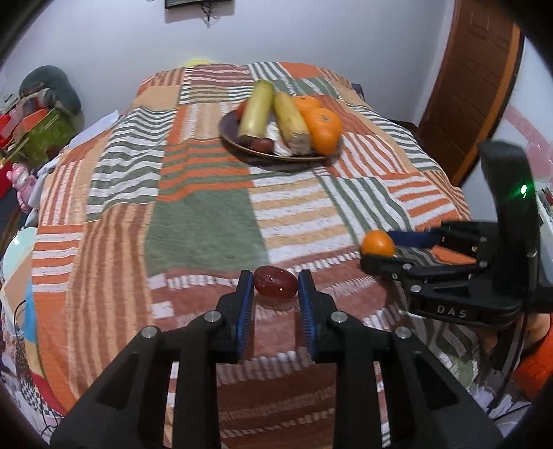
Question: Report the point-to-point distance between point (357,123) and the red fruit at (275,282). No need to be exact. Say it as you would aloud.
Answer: three hundred ninety-eight millimetres

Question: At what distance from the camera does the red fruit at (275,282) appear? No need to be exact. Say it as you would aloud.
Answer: one hundred twenty millimetres

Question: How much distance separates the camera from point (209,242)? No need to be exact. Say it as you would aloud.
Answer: one hundred eighty-four millimetres

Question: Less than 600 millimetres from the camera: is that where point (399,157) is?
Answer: yes

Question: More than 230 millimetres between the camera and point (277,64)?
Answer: yes

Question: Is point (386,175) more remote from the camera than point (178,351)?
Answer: yes

